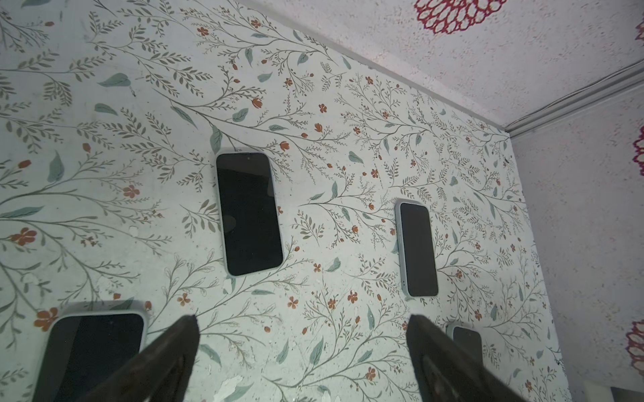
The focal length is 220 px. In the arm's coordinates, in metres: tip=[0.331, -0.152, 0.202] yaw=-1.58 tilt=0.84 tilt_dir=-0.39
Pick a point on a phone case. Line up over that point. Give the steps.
Phone case: pixel (240, 149)
Spot straight below the gripper: (236, 293)
Offset right in the picture ~ -0.009 m
Offset up in the picture ~ 0.177 m
Picture right, in the arm's axes = (cos(yaw), sin(yaw)) = (cos(-1.58), sin(-1.58)) = (-0.009, -1.000)
Picture up, in the arm's axes = (-sin(yaw), cos(yaw)) = (1.000, -0.009)
Move = offset right * picture right + offset up * picture up = -0.009 * (-0.009, -1.000) + 0.177 * (1.000, -0.009) = (0.177, 0.007) m
Target = tip + move = (0.331, -0.152) + (0.177, 0.007) = (0.508, -0.145) m
Distance to move = sqrt(0.177**2 + 0.007**2) = 0.177 m
Already lined up (within 0.02 m)? 0.177 >= 0.02, so no
